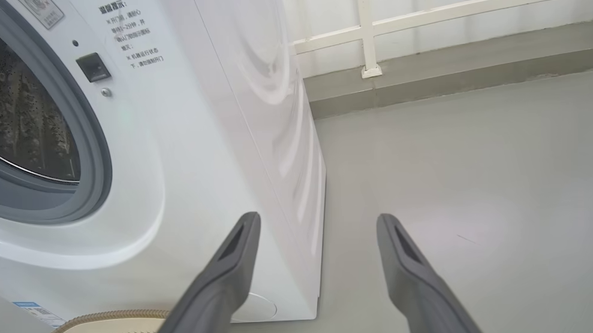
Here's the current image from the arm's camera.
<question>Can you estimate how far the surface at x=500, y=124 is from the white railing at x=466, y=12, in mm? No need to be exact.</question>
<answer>412 mm</answer>
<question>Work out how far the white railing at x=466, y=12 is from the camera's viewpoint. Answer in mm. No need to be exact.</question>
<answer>909 mm</answer>
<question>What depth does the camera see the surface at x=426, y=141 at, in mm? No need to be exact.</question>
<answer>792 mm</answer>
